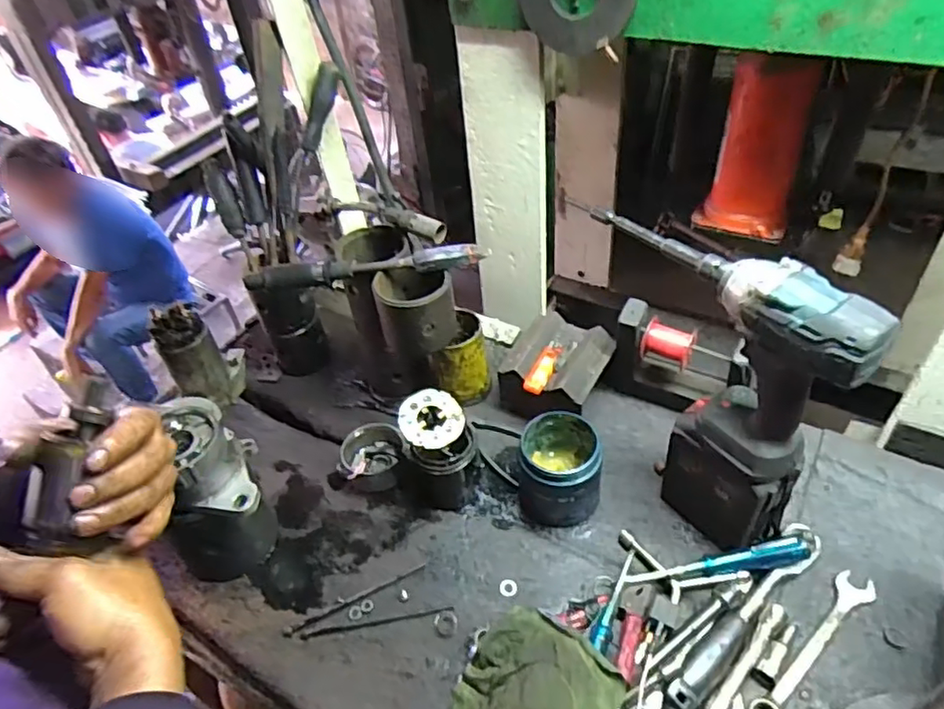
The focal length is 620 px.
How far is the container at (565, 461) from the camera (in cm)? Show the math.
Edge pixels: (558, 410), (558, 527)
True span across the line of sight: about 13.5 cm
Span in the image = 527 - 410 = 117 px
Distance = focal length * true span / span in the image = 620 * 13.5 / 117 = 71.5 cm
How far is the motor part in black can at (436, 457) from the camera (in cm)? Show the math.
Edge pixels: (423, 389), (459, 510)
True span across the line of sight: about 14.9 cm
Span in the image = sqrt((459 - 423)^2 + (510 - 389)^2) = 126 px
Distance = focal length * true span / span in the image = 620 * 14.9 / 126 = 73.3 cm
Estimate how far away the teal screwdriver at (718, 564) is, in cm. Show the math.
Edge pixels: (632, 584), (807, 541)
True span across the line of sight: about 18.7 cm
Span in the image = sqrt((807 - 632)^2 + (584 - 541)^2) = 180 px
Distance = focal length * true span / span in the image = 620 * 18.7 / 180 = 64.4 cm
